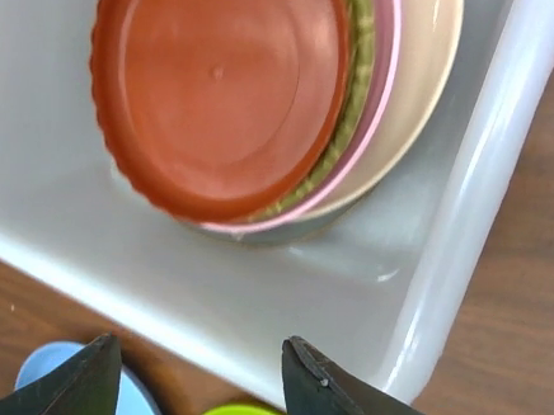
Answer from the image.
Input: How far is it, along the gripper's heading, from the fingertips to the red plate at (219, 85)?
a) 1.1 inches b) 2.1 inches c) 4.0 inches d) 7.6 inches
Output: d) 7.6 inches
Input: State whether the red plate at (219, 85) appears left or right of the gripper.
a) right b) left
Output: a) right
